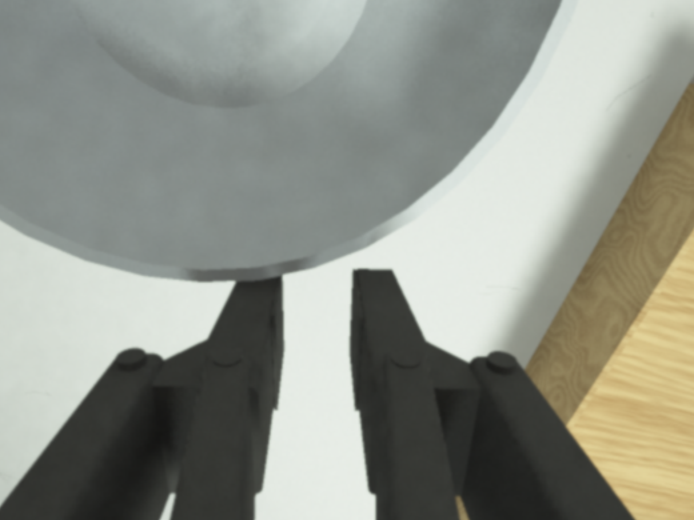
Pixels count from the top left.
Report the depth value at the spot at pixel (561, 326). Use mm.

Around 166 mm.

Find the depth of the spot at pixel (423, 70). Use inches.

Around 4.6 in.

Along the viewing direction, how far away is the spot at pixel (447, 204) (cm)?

Around 15.0 cm.

